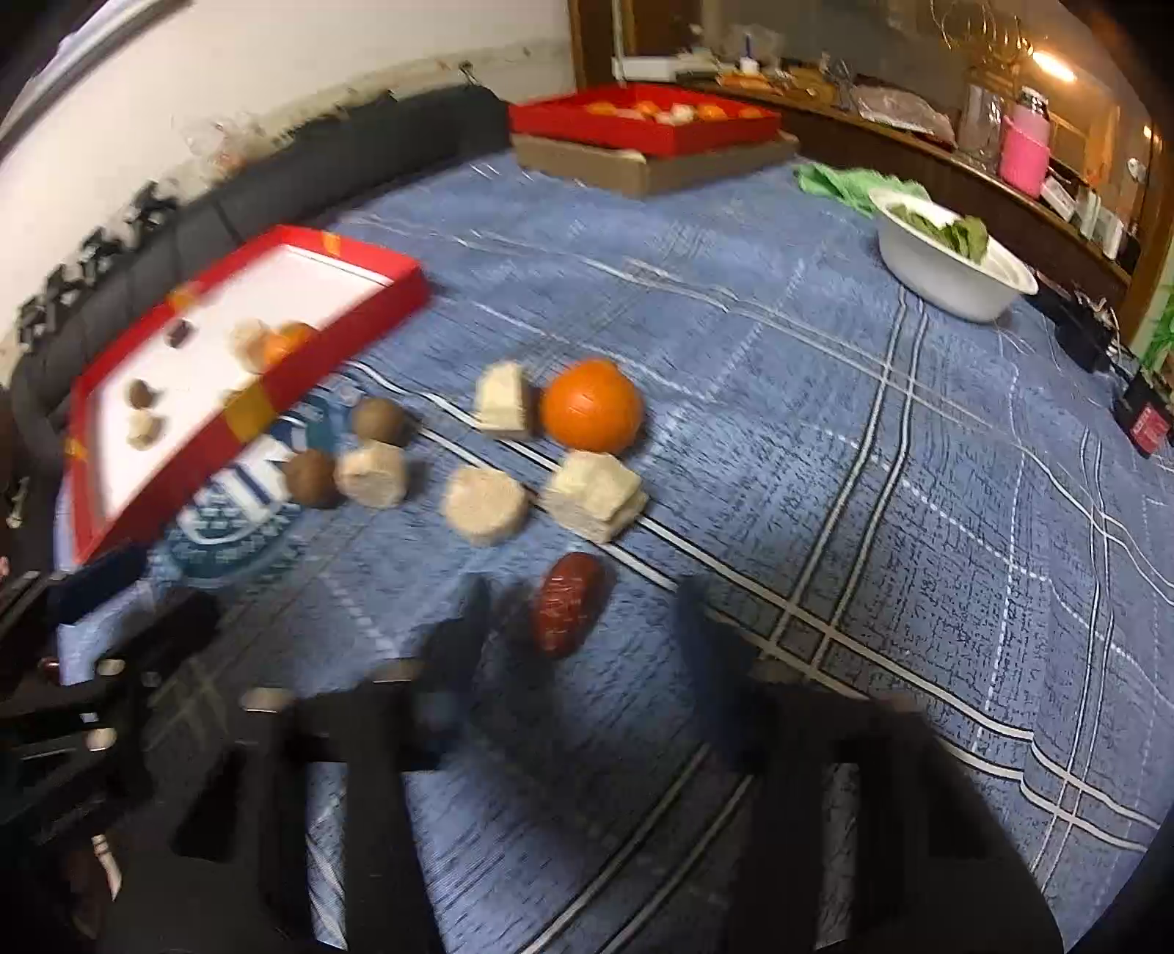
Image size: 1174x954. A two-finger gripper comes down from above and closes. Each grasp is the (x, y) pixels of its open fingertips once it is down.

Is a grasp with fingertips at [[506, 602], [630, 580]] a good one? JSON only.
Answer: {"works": true}

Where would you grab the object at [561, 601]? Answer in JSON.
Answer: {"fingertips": [[511, 581], [624, 633]]}

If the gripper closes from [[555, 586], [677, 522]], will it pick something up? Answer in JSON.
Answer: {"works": false, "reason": "slips"}

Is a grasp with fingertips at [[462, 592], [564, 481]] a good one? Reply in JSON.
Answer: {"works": false, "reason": "finger_hits_object"}

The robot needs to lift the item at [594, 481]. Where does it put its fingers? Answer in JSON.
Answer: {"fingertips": [[558, 557], [628, 465]]}

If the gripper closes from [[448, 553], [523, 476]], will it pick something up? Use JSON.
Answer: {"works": true}

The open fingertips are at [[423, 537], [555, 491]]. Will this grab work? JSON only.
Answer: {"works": false, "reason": "blocked"}

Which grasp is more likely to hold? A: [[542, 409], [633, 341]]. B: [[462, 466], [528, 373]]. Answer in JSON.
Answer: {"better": "B", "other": "finger_hits_object"}

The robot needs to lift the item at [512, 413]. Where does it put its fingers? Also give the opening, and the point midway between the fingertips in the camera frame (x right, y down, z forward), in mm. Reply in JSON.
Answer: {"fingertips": [[460, 418], [561, 420]], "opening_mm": 41, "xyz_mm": [-28, -23, 172]}

